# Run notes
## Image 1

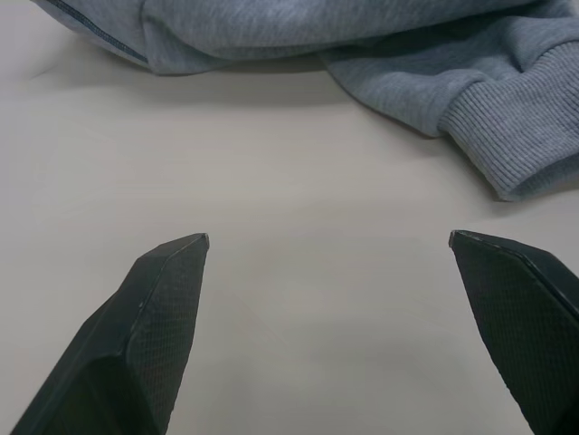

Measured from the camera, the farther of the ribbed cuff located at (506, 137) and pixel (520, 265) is the ribbed cuff located at (506, 137).
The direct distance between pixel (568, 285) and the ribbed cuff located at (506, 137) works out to 3.8 inches.
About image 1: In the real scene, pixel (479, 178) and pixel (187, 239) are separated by 5.3 inches, point to point.
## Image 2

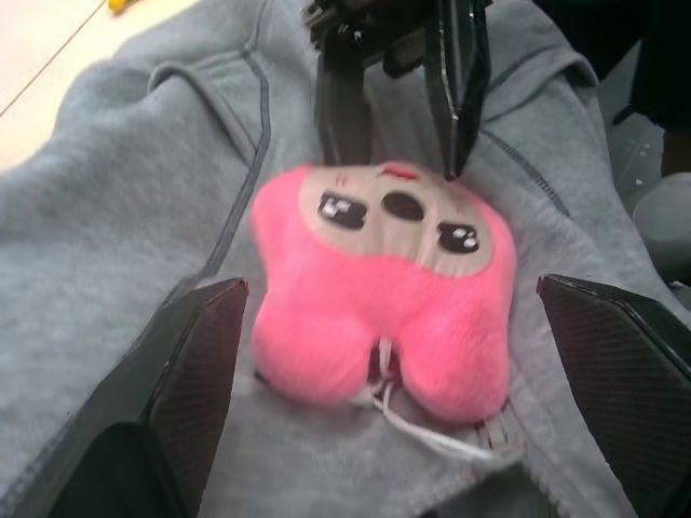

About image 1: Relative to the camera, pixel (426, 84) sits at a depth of 6.4 inches.
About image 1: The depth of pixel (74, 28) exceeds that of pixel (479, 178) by 3.0 inches.
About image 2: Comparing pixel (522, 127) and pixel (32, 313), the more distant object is pixel (522, 127).
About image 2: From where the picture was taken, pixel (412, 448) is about 4.4 inches away.
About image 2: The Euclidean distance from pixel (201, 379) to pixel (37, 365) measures 2.5 inches.
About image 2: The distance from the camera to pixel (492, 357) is 4.5 inches.
